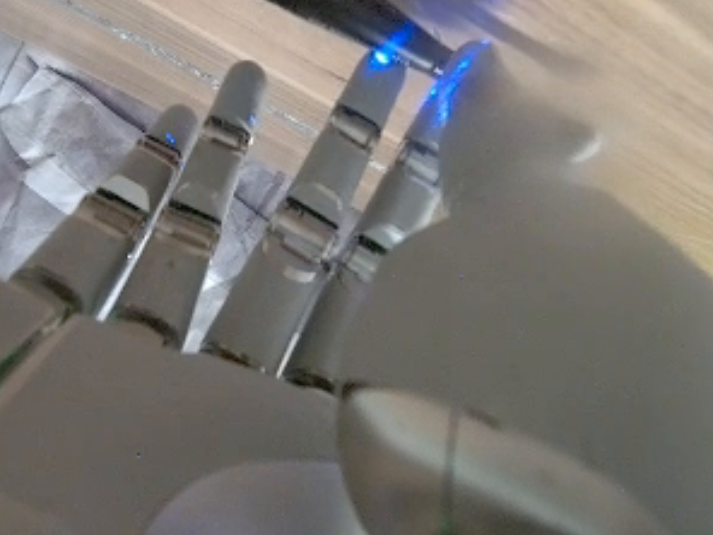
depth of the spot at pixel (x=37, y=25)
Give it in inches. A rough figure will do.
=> Somewhere near 15 inches.
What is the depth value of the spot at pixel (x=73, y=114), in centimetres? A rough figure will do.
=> Its depth is about 52 centimetres.
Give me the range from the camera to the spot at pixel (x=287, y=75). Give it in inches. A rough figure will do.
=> It's 10 inches away.
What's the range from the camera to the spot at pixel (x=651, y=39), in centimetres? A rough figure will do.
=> Depth: 13 centimetres.
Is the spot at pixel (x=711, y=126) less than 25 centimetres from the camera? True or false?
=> True.
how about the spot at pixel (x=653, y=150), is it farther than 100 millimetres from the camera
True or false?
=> True.
